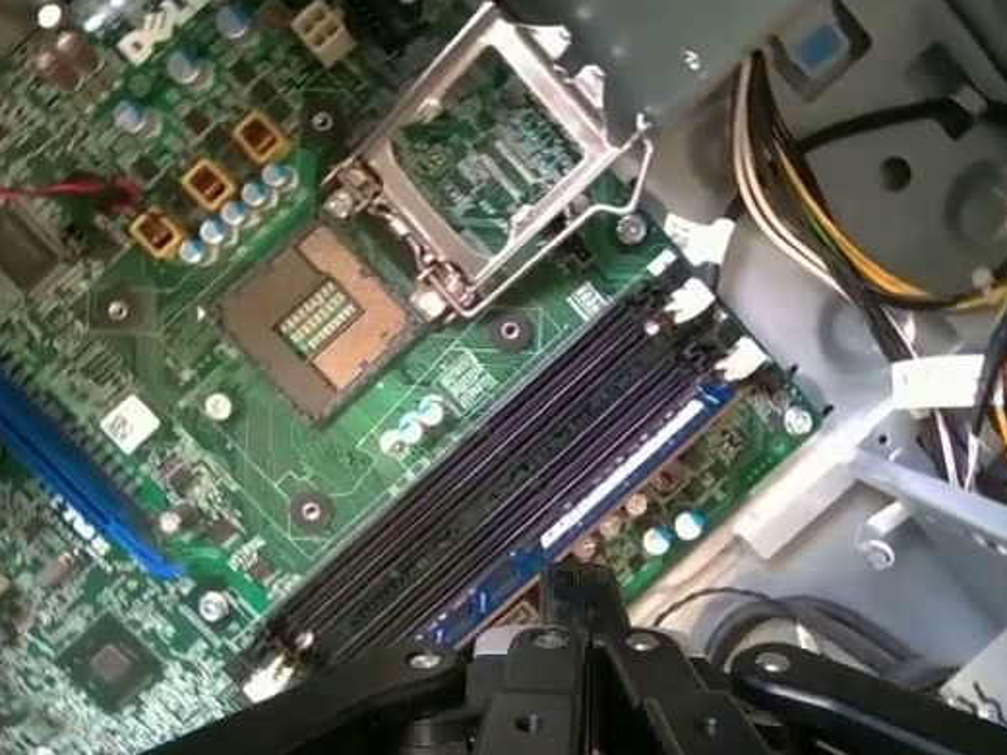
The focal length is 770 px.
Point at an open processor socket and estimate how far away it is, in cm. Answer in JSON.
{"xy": [322, 312], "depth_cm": 20.6}
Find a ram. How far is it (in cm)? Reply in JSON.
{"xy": [649, 455], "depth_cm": 18.7}
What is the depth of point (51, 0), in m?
0.19
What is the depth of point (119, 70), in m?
0.20
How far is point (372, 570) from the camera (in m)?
0.21
